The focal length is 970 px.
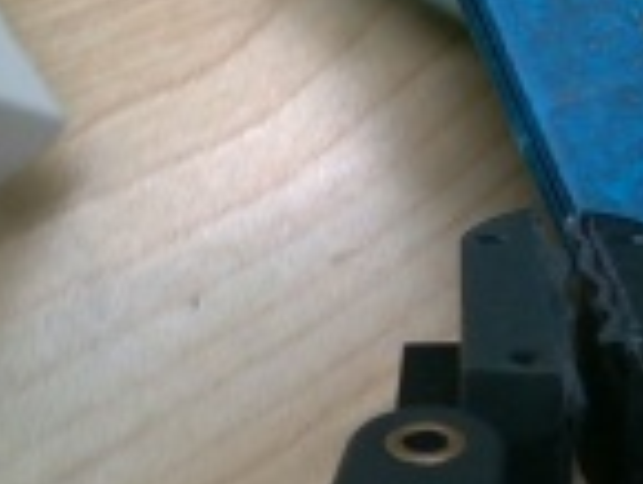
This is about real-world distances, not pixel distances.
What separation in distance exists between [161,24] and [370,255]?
0.042 meters

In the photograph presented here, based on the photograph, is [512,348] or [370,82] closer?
[512,348]

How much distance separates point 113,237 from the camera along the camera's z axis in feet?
0.417

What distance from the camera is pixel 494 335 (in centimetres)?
8.1

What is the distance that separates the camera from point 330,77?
0.137 meters

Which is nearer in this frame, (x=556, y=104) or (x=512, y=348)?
(x=512, y=348)

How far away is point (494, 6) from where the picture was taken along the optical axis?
106 mm

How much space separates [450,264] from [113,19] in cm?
5.6

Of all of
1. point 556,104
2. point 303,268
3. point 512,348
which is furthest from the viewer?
point 303,268

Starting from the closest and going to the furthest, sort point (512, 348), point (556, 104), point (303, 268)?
point (512, 348) → point (556, 104) → point (303, 268)

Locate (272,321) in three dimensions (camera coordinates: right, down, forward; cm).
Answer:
(-0.6, 1.0, 12.6)

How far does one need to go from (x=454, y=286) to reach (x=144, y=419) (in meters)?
0.043

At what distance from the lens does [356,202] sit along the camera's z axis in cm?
13.2

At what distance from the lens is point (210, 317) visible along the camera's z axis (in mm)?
125

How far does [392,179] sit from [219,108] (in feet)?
0.082

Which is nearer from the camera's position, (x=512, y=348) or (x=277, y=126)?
(x=512, y=348)

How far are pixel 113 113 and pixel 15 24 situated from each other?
1.7 cm

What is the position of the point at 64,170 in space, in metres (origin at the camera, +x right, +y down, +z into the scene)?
(-0.032, -0.009, 0.129)

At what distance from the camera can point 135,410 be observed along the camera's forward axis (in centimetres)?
12.1

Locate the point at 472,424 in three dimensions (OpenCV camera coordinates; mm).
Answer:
(12, 14, 73)

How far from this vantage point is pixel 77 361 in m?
0.122

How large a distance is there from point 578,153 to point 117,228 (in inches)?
2.34

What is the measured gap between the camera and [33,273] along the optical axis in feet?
0.409
